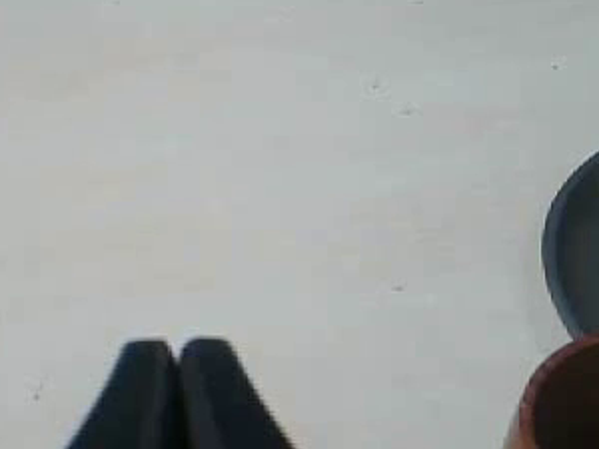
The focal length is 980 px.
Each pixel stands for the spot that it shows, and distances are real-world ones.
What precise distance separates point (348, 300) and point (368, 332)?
0.017 meters

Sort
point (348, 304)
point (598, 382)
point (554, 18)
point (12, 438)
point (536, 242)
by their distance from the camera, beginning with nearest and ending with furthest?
point (598, 382) → point (12, 438) → point (348, 304) → point (536, 242) → point (554, 18)

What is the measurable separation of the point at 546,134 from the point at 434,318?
13.0cm

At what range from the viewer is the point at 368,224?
0.409 m

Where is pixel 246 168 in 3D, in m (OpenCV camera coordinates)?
(-0.023, -0.025, 0.441)

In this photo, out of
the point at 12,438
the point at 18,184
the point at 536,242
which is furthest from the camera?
the point at 18,184

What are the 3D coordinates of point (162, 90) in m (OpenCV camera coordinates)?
(-0.069, -0.068, 0.493)

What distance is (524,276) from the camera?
0.384 meters

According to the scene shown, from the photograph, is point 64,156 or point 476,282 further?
point 64,156

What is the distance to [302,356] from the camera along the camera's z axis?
35.3cm

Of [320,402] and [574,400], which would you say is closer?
[574,400]

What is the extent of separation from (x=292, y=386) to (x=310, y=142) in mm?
146

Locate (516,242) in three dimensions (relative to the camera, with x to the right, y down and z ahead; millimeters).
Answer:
(83, 6, 399)

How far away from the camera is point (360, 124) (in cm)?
46.5

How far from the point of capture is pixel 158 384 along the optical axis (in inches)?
4.03

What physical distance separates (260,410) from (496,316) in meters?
0.279

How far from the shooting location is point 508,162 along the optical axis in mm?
439

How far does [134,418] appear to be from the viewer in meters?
0.095

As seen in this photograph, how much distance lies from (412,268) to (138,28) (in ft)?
0.790

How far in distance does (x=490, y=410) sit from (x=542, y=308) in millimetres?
53

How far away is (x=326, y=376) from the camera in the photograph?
34.6 cm

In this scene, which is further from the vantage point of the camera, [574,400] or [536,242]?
[536,242]

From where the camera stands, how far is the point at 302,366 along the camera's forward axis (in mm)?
349
